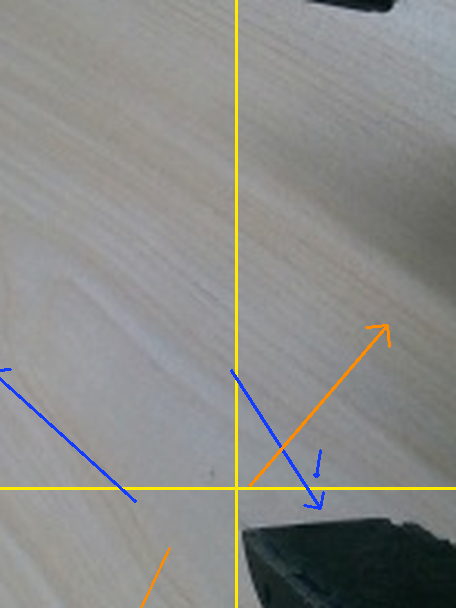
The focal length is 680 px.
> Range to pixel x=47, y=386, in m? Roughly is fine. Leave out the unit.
0.17
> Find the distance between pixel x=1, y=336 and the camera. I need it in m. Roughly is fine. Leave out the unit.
0.18
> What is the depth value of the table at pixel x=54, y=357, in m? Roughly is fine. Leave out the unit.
0.17
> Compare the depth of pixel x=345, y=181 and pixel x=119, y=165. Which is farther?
pixel x=119, y=165
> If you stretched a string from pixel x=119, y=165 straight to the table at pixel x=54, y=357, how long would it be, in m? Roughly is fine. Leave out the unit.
0.05
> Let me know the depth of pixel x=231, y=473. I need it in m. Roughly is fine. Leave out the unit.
0.14
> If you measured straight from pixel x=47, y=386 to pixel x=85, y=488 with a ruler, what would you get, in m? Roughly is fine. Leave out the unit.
0.03
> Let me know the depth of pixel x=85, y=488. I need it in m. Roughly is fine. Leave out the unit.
0.16
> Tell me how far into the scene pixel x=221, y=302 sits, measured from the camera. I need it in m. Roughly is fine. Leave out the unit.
0.15
